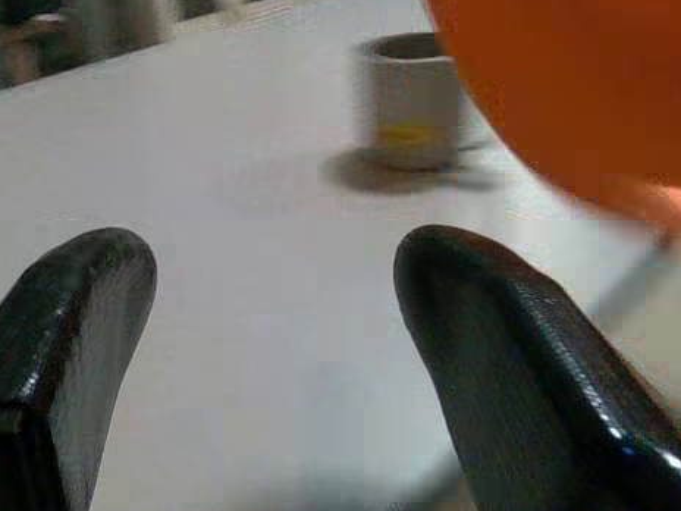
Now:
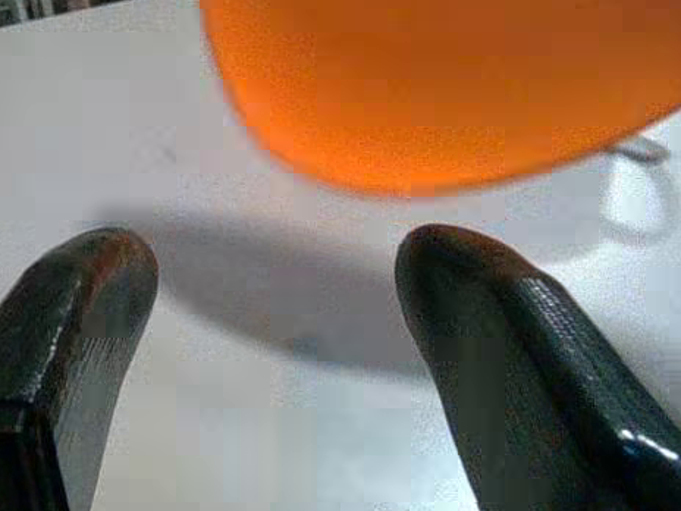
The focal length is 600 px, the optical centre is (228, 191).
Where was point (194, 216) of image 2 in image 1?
hidden
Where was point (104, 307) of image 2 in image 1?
on the gripper
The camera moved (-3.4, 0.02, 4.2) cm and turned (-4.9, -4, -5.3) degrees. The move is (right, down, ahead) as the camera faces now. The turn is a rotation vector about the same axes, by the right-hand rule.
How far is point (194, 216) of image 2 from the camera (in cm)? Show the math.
Match in image 1: hidden, so can't triangulate
Depth by eye: about 31.2 cm
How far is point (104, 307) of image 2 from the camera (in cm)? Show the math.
Match in image 1: it moves with the camera, so can't triangulate
Depth by eye: about 8.1 cm
